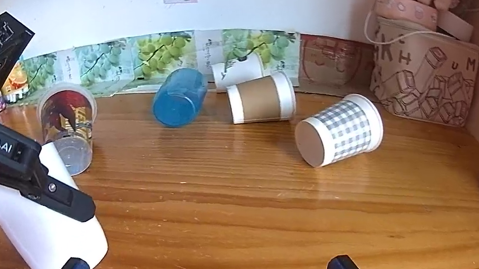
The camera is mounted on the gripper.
<question>What length does the brown paper cup seen at <268, 98> have? I need it in centimeters. Tell me briefly.</question>
<answer>8.5 centimeters.</answer>
<question>Which of the brown paper cup seen at <268, 98> and the white cup seen at <346, 129> is the camera farther from? Tell me briefly.</question>
<answer>The brown paper cup, by depth.</answer>
